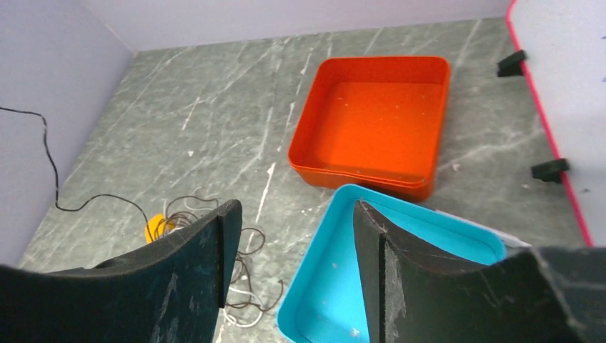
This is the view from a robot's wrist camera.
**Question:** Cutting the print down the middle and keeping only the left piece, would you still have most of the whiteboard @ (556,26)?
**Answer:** No.

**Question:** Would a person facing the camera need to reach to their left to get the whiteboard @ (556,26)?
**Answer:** Yes.

